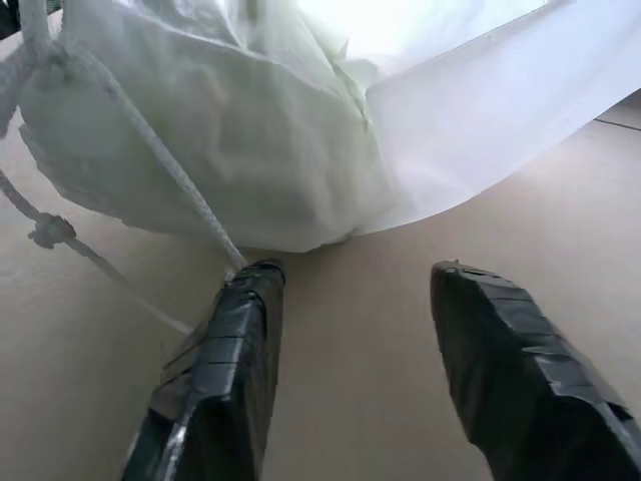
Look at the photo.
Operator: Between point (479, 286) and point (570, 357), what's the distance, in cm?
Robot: That's roughly 1.9 cm.
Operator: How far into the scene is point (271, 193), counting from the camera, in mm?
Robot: The depth is 115 mm.
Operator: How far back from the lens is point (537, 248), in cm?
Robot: The camera is 14.3 cm from point (537, 248).
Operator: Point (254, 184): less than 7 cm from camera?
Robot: nope
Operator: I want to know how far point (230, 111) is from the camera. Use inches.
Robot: It's 3.9 in away.
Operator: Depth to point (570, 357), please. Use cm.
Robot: It's roughly 6.1 cm from the lens.
